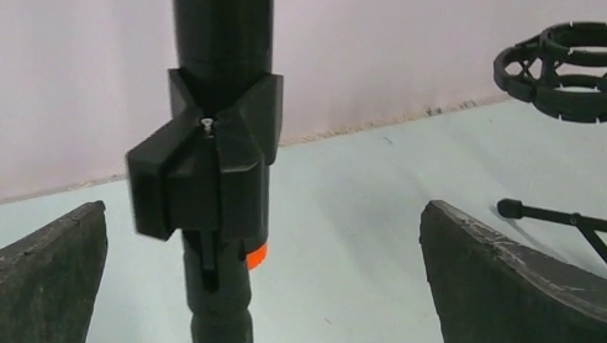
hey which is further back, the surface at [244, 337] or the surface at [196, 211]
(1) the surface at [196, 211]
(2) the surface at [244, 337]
(2)
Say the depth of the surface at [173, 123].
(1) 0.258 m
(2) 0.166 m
(2)
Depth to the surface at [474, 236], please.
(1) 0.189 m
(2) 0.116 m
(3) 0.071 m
(2)
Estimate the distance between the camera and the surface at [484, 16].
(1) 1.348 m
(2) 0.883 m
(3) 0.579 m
(3)
